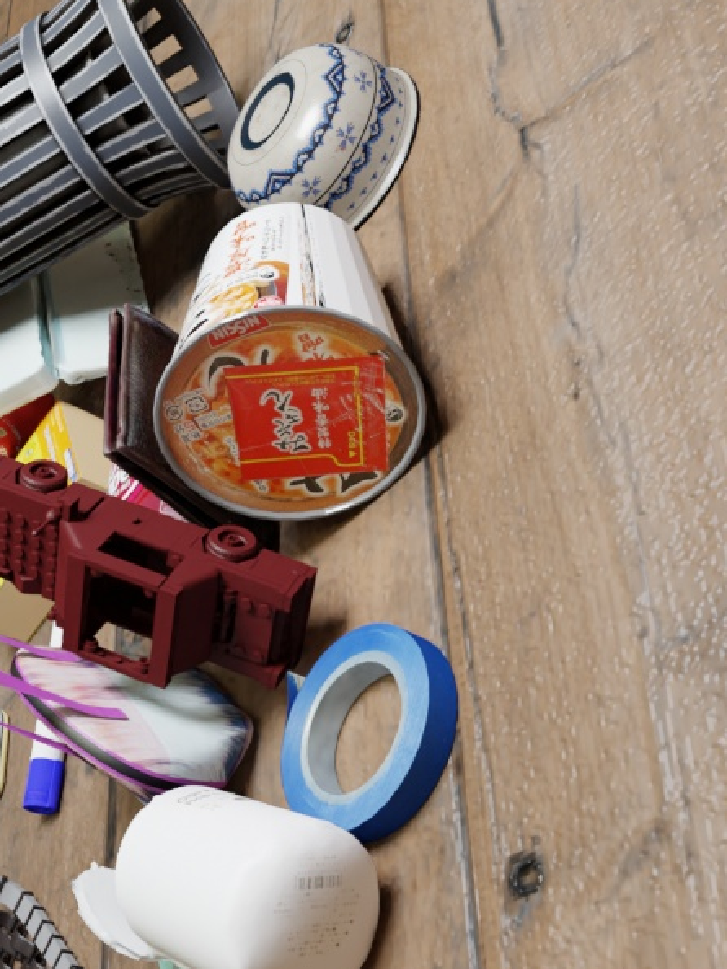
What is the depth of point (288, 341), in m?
0.665
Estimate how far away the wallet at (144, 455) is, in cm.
75.7
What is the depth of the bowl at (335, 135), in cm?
83.4
